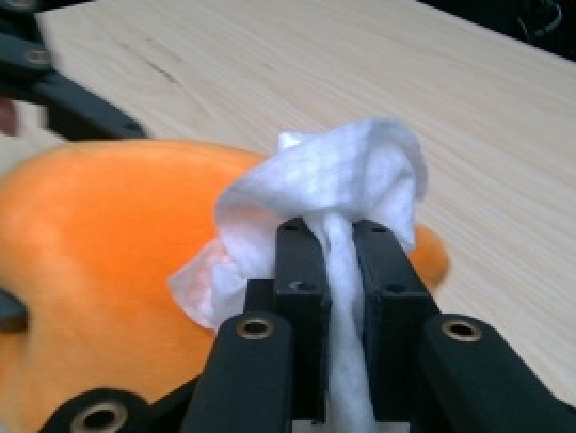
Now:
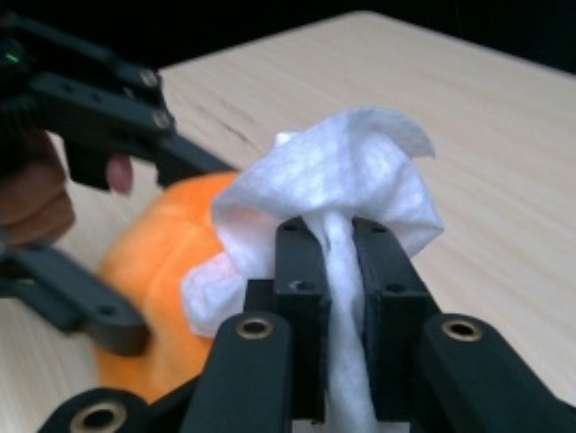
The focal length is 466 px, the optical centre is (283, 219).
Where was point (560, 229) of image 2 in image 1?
[481, 177]
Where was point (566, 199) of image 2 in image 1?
[489, 149]
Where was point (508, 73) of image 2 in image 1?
[444, 28]
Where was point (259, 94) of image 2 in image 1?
[189, 34]
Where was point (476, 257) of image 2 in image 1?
hidden
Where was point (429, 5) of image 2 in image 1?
out of view
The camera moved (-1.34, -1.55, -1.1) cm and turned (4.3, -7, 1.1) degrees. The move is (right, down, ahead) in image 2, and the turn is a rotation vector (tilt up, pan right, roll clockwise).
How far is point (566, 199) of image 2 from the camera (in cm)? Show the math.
Match in image 1: (489, 149)
Lens distortion: small
Corrected for the turn = (489, 149) rotated by (-4.3, 7, -1.1) degrees = (558, 176)
Parallax in y = 176 - 199 = -23 px
Pixels from centre = 176 - 219 = -43 px
Depth = (focal length × move down - pixels from centre × move ahead) / parallax = (466 × (-1.55) - (-43) × (-1.1)) / (-23) = (-722.3 - 47.3) / (-23) = -769.6 / (-23) = 33.5 cm
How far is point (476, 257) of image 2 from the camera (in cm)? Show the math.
Match in image 1: hidden, so can't triangulate
Depth ≈ 29.2 cm
